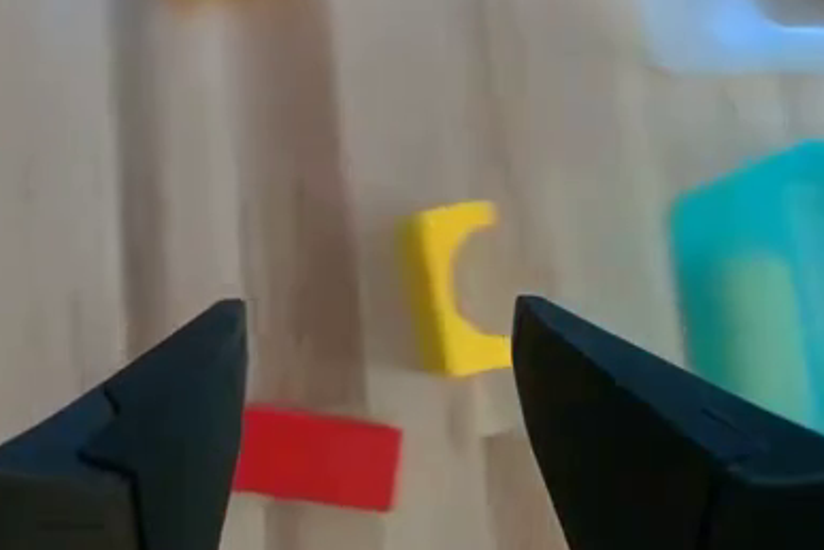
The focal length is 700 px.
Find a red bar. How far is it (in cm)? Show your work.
Pixel: (320, 455)
Opposite edges: (313, 502), (325, 413)
Size in pixels = √((325 - 313)² + (502 - 413)²) = 90 px
Physical size ≈ 3.2 cm
Distance from the camera = focal length · physical size / size in pixels = 700 · 3.2 / 90 = 24.9 cm
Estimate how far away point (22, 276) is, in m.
0.243
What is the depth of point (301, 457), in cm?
25.0
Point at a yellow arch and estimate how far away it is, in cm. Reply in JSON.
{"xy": [437, 295], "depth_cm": 24.5}
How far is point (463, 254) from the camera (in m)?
0.283
